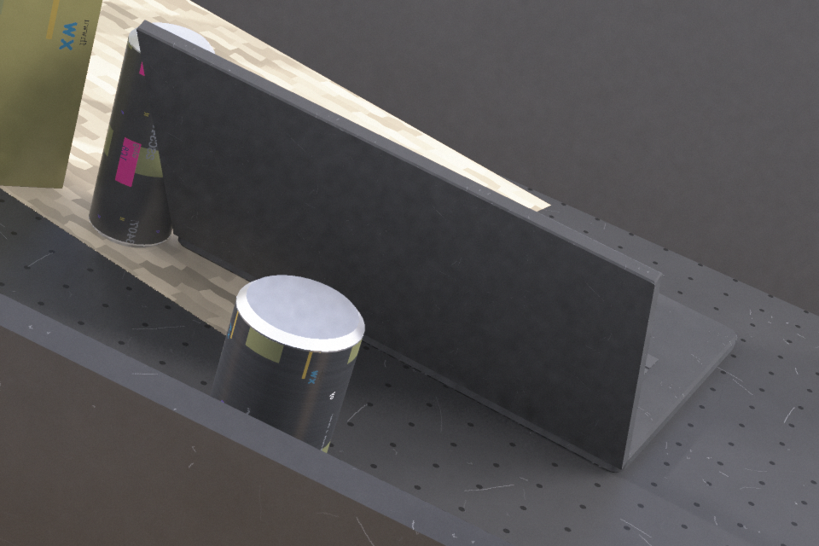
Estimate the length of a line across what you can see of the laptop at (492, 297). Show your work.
Physical span ≈ 37.7 cm
Opposite edges: (151, 117), (687, 400)
Apparent span = √((687 − 151)² + (400 − 117)²) = 606 px
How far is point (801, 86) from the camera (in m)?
1.705
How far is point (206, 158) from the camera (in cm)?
114.8
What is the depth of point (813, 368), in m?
1.342
